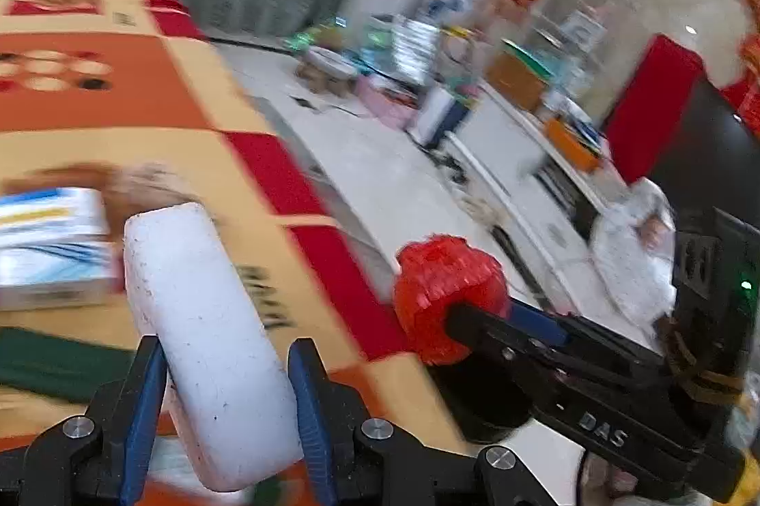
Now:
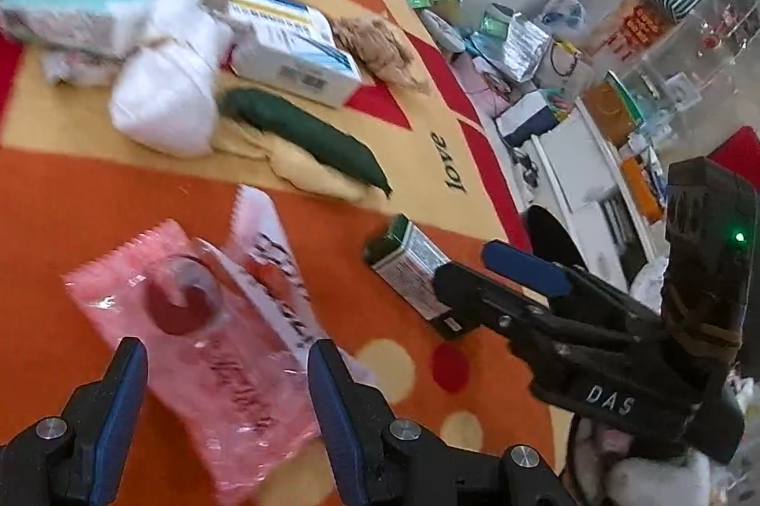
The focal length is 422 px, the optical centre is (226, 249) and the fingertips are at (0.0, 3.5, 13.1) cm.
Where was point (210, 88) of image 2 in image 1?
out of view
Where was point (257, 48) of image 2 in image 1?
out of view
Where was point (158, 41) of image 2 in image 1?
out of view
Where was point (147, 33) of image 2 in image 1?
out of view
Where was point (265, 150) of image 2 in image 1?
[13, 402]
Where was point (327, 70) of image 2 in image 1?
[72, 282]
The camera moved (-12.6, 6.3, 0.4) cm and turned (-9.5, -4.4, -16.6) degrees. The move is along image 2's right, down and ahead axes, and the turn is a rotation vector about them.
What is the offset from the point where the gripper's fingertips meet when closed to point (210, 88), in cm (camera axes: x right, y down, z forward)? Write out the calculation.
Same point in image 1: out of view, so can't triangulate
Depth by eye ~ 16.4 cm
Right of the camera ~ -0.7 cm
Down from the camera ~ -6.6 cm
From the fingertips = (right, down, depth) - fingertips = (-0.7, -6.6, 16.4) - (0.0, 3.5, 13.1) = (-0.7, -10.1, 3.3) cm
If I closed now, would that point be between the fingertips? no
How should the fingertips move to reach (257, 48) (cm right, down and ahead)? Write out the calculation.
Same point in image 1: out of view, so can't triangulate
Depth by eye ~ 21.6 cm
Right of the camera ~ 1.7 cm
Down from the camera ~ -11.2 cm
From the fingertips = (right, down, depth) - fingertips = (1.7, -11.2, 21.6) - (0.0, 3.5, 13.1) = (1.7, -14.7, 8.5) cm
If I closed now, would that point be between the fingertips? no
